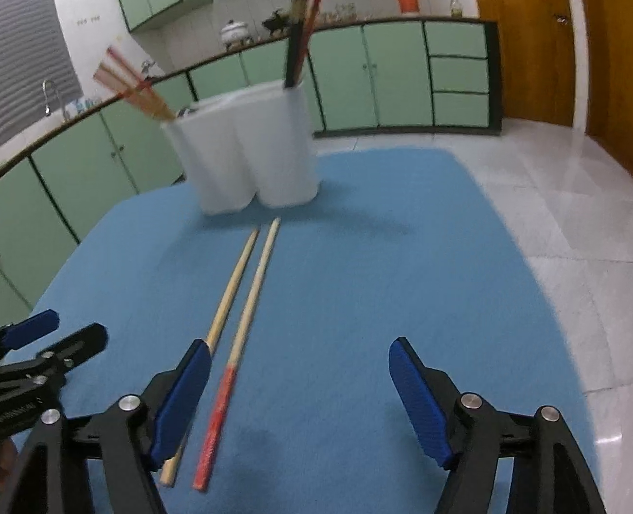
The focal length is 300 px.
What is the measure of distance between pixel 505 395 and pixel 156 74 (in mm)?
2955

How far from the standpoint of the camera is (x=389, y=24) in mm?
1317

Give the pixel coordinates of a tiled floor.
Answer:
[567, 205]

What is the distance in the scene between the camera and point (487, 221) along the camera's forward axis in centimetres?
23.6

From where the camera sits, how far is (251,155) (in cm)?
27.8

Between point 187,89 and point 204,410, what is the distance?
7.665ft

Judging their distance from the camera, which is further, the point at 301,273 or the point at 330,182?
the point at 330,182

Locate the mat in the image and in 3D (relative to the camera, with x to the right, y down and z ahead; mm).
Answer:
(373, 273), at (42, 12, 217)

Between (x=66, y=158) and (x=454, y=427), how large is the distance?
1.686m

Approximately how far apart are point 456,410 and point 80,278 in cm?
42.0

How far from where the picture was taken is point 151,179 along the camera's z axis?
1.605 meters

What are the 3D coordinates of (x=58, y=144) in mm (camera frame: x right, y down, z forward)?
(-1252, -566, 963)

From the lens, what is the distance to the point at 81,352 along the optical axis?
0.127 m

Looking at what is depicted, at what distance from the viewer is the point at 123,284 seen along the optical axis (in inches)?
10.60

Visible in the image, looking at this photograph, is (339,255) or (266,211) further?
(266,211)

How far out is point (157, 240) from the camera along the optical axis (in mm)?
323

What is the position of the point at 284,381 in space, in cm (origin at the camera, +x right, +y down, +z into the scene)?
(-1.8, 7.3, 16.3)

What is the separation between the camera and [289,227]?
0.926ft
